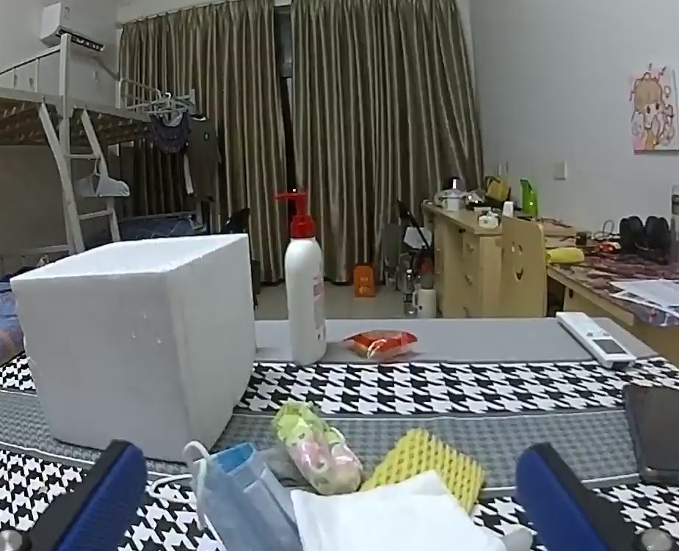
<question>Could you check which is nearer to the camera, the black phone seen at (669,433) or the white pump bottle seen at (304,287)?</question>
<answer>The black phone.</answer>
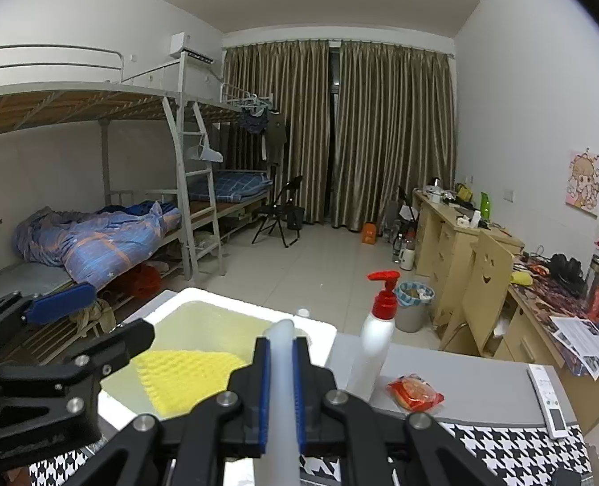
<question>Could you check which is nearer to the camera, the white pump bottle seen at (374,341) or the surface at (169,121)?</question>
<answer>The white pump bottle seen at (374,341).</answer>
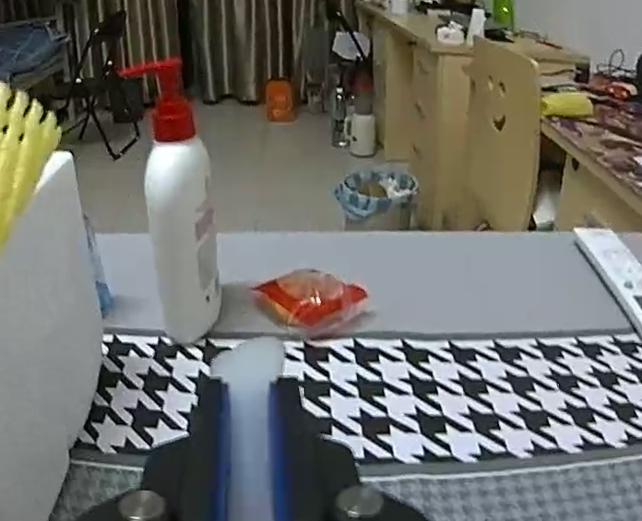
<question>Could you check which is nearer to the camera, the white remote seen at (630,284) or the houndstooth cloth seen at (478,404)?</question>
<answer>The houndstooth cloth.</answer>
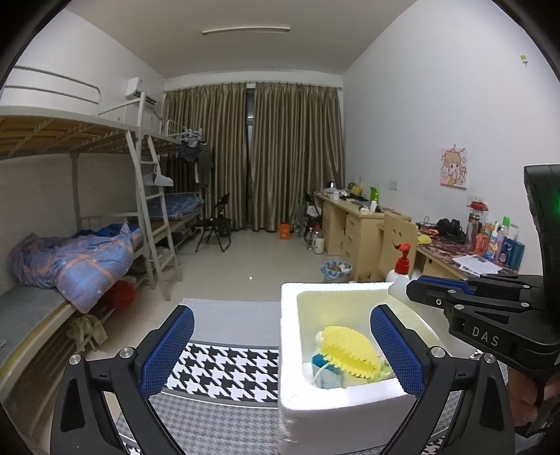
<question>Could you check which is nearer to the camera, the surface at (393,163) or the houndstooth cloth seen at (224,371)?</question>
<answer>The houndstooth cloth seen at (224,371).</answer>
